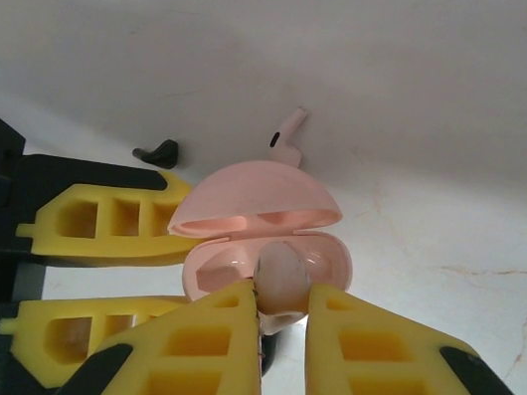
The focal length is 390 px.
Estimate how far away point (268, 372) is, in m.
0.197
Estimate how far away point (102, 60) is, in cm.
24.0
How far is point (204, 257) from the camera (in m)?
0.112
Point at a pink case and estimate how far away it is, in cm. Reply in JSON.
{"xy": [254, 203], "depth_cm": 9.9}
